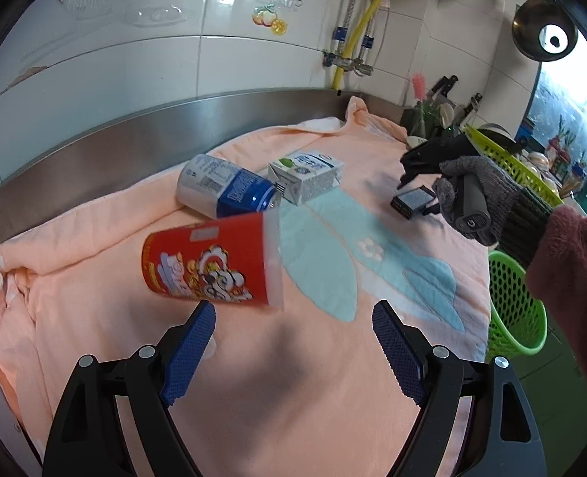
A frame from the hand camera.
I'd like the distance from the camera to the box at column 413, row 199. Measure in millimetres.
373mm
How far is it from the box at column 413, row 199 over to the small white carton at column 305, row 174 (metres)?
0.204m
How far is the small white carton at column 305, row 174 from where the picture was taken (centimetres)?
31.2cm
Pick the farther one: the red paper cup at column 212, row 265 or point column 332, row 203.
point column 332, row 203
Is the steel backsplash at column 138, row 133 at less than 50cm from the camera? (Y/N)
Y
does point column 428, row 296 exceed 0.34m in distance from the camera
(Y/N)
N
